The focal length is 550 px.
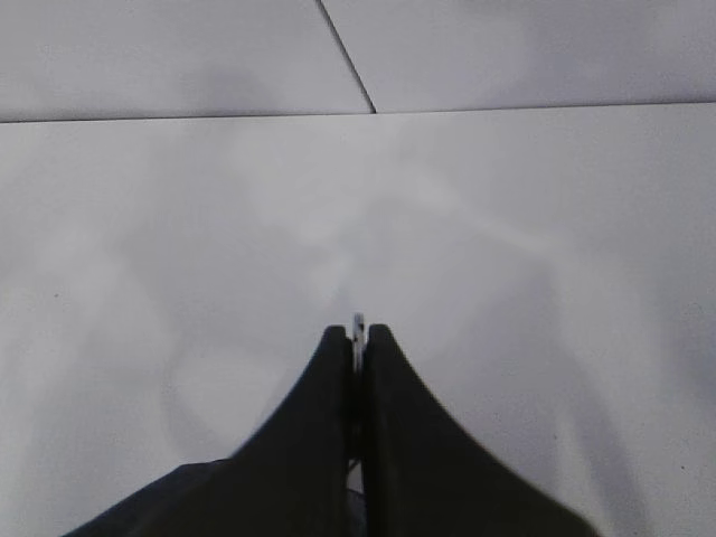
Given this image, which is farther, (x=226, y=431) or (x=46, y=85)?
(x=46, y=85)

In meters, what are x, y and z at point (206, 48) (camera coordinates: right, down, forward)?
(-0.093, -0.120, 0.333)

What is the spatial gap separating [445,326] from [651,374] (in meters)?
0.098

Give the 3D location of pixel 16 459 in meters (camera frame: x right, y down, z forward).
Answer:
(-0.219, 0.135, 0.352)

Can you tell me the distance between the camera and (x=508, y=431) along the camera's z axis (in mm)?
265

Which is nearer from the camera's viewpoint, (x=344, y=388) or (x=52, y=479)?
(x=344, y=388)

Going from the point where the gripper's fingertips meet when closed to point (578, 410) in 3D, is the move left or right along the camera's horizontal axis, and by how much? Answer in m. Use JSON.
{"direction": "right", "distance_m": 0.103}

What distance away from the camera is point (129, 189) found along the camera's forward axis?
16.19 inches

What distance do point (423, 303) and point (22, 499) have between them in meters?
0.275

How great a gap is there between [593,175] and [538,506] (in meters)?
0.270

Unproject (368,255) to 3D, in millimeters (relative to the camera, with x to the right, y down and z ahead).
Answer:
(5, 4, 326)

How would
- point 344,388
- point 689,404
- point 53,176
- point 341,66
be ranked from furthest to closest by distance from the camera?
point 53,176 → point 341,66 → point 689,404 → point 344,388

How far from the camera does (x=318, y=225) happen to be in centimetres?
34.5

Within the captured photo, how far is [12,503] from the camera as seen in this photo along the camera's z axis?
0.340 metres

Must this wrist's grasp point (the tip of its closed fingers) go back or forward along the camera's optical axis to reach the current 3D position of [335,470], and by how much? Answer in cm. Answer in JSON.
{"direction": "back", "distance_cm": 5.3}

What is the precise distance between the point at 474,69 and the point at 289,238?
14.9cm

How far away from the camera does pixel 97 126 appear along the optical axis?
450 mm

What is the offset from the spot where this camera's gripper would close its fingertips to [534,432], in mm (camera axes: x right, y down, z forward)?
(83, 62, 140)

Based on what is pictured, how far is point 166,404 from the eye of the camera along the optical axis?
13.11 inches

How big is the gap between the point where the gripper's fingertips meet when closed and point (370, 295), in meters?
0.195

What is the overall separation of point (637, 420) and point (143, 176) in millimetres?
355

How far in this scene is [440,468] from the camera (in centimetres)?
6.9

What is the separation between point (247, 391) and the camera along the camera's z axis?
1.047ft

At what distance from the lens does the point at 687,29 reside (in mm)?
249

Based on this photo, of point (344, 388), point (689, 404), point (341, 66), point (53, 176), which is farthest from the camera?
point (53, 176)

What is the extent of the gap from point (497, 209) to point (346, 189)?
0.315 ft

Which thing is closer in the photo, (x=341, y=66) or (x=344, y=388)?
(x=344, y=388)
